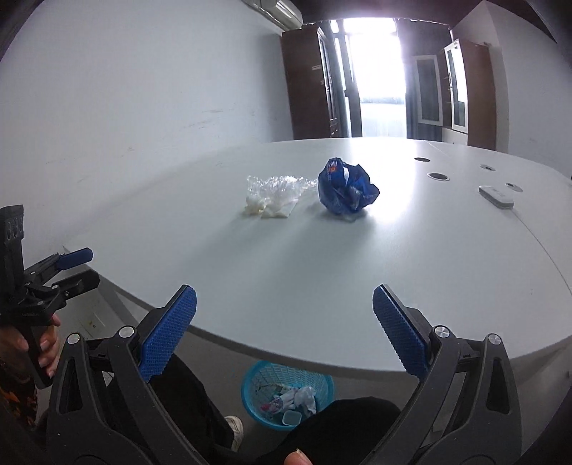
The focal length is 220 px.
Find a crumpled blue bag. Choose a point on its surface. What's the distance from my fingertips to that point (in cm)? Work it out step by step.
Where the fingertips would meet: at (287, 286), depth: about 12.9 cm
Crumpled blue bag: at (345, 193), depth: about 34.2 cm
Forward = object depth - fingertip depth = 34.2 - 12.9 = 21.3 cm
Right of the fingertips: about 9.6 cm
Down from the fingertips: about -8.8 cm
Total distance = sqrt(forward^2 + right^2 + down^2) = sqrt(21.3^2 + 9.6^2 + (-8.8)^2) = 25.0 cm
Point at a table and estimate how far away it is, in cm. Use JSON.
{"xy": [286, 286], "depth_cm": 22.9}
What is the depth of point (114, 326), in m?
0.649
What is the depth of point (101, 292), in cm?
51.7
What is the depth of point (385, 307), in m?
0.092
